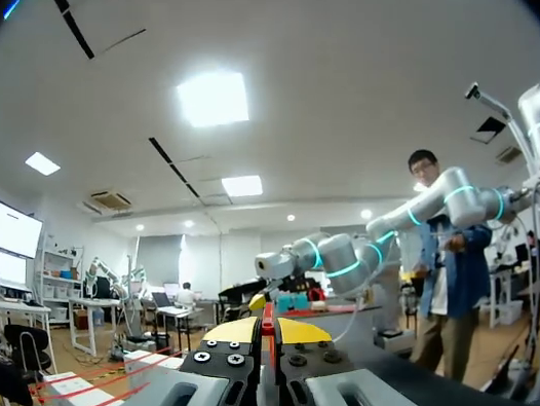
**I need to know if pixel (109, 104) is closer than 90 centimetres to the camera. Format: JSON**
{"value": false}

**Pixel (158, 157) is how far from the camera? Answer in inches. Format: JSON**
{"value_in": 101.3}

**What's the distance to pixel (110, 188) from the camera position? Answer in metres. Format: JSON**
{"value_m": 3.057}

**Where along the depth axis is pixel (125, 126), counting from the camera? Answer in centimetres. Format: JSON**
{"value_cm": 192.7}

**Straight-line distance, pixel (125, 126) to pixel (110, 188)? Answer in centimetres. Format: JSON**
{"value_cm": 173.6}

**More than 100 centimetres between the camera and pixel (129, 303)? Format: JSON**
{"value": true}

